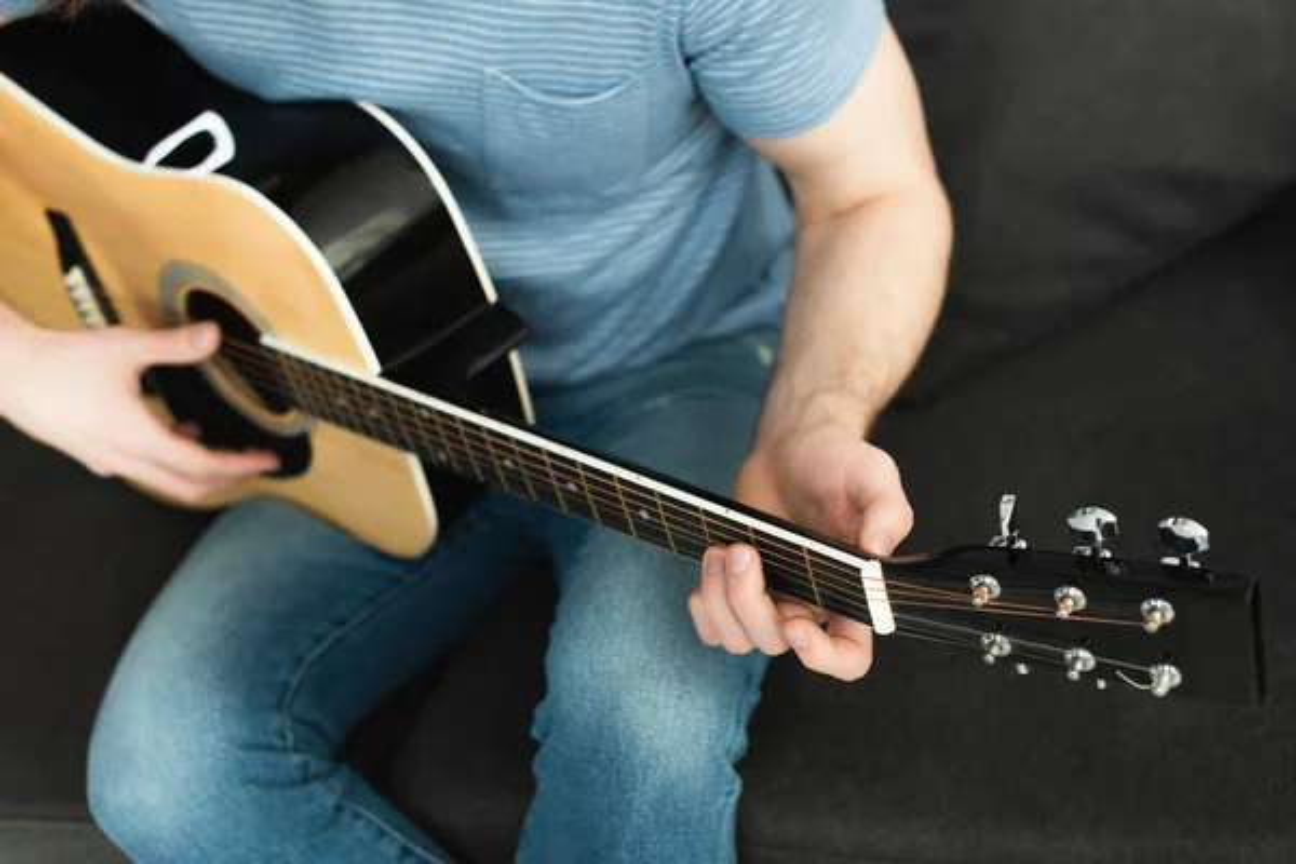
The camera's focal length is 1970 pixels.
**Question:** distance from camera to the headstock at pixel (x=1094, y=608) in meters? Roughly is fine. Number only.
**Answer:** 1.0

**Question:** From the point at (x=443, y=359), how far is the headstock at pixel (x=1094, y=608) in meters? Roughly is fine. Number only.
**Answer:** 0.5

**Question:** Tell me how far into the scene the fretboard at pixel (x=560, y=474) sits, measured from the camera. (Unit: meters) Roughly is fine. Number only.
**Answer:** 1.2

